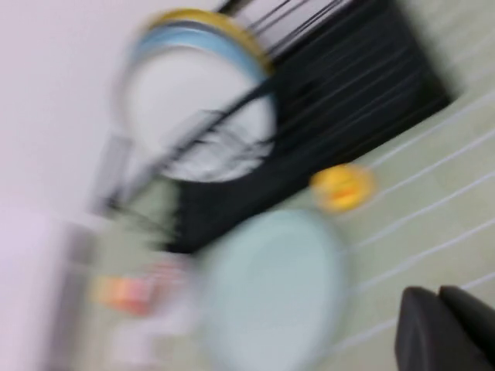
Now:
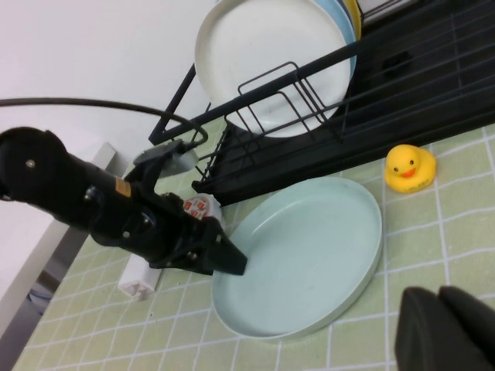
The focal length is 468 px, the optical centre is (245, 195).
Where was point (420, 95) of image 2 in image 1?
[342, 115]
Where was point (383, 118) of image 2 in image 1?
[313, 144]
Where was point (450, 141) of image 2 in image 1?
[378, 152]
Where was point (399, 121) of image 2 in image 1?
[328, 144]
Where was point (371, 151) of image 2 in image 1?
[311, 177]
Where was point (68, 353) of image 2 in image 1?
out of view
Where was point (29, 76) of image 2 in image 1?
out of view
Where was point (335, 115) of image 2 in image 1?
[271, 149]
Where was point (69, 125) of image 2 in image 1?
[24, 213]
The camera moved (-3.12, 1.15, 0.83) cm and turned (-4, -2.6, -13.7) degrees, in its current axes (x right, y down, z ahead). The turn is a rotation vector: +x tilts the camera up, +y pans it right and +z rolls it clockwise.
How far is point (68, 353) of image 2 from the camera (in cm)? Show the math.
In image 1: out of view, so can't triangulate
Estimated depth ≈ 59.5 cm
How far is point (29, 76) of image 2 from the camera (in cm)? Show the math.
In image 1: out of view, so can't triangulate
Estimated depth ≈ 91.5 cm
